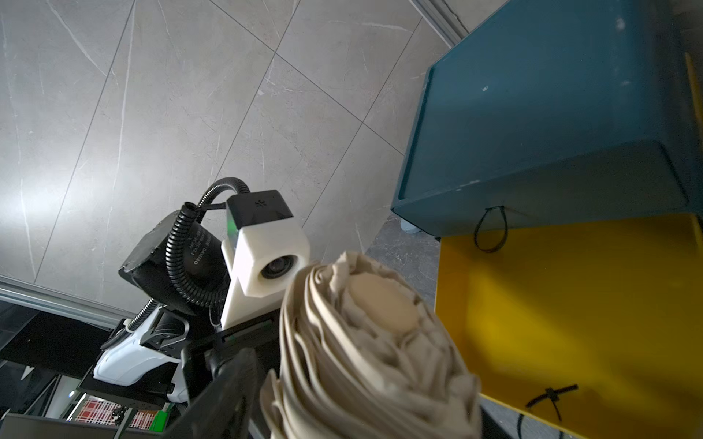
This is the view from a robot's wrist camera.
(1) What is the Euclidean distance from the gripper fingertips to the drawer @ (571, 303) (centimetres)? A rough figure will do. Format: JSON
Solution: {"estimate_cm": 26}
